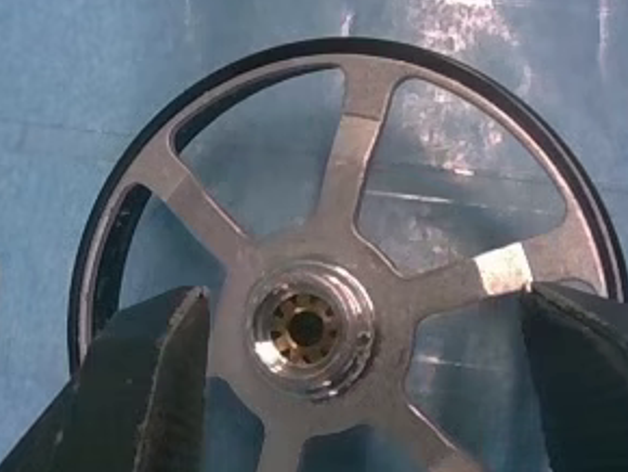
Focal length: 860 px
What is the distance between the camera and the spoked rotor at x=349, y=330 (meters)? Approximately 0.11 m.
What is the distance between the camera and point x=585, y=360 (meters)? Approximately 0.08 m.
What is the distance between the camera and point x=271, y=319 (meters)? Approximately 0.12 m.
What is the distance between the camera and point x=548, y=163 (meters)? Approximately 0.13 m.
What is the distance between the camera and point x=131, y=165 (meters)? Approximately 0.13 m.
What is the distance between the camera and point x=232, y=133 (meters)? Approximately 0.15 m.
